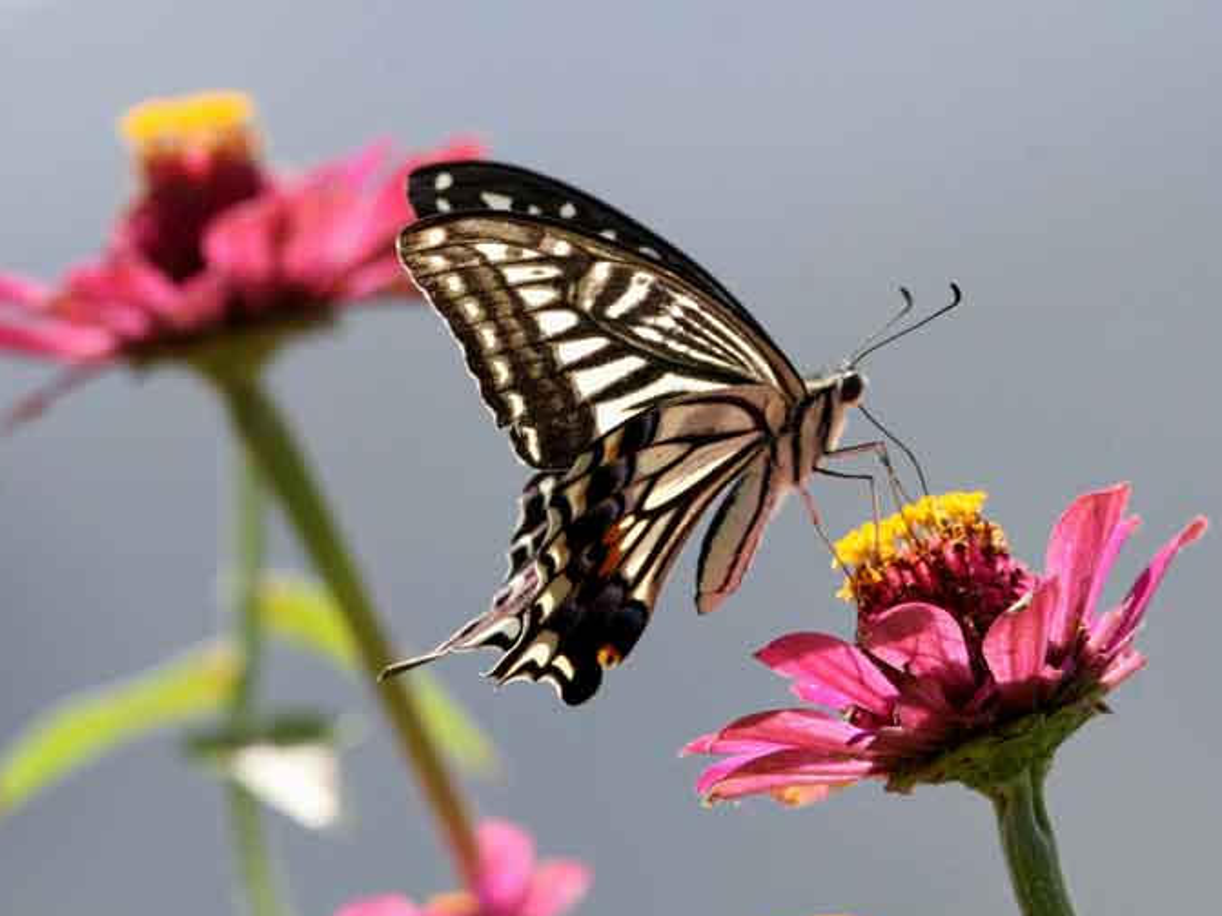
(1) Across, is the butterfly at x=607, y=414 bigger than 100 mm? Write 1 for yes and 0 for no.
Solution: 0
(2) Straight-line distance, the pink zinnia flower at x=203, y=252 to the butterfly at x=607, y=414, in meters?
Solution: 0.13 m.
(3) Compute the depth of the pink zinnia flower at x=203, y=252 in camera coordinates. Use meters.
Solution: 0.51 m.
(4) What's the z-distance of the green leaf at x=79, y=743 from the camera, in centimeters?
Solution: 48 cm.
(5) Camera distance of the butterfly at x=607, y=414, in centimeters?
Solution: 40 cm.
